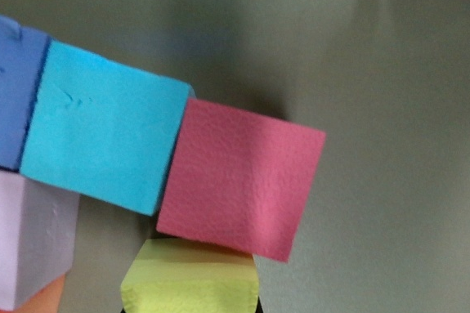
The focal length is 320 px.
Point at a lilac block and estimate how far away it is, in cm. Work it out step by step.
Location: (14, 221)
Opposite edges: (2, 309), (15, 174)
Span in the image = sqrt((15 - 2)^2 + (309 - 174)^2) = 136 px
True span: about 6.3 cm
Distance from the camera = focal length * true span / span in the image = 320 * 6.3 / 136 = 14.8 cm
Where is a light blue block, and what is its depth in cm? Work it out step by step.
Location: (107, 119)
Opposite edges: (35, 107), (172, 150)
Span in the image = sqrt((172 - 35)^2 + (150 - 107)^2) = 144 px
True span: about 6.1 cm
Distance from the camera = focal length * true span / span in the image = 320 * 6.1 / 144 = 13.6 cm
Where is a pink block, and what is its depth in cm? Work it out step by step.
Location: (244, 165)
Opposite edges: (172, 164), (307, 197)
Span in the image = sqrt((307 - 172)^2 + (197 - 164)^2) = 139 px
True span: about 5.9 cm
Distance from the camera = focal length * true span / span in the image = 320 * 5.9 / 139 = 13.6 cm
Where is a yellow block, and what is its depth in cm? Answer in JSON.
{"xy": [190, 292], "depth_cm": 12.6}
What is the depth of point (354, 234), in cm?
19.9
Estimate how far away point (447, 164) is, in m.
0.19
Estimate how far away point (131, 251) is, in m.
0.20
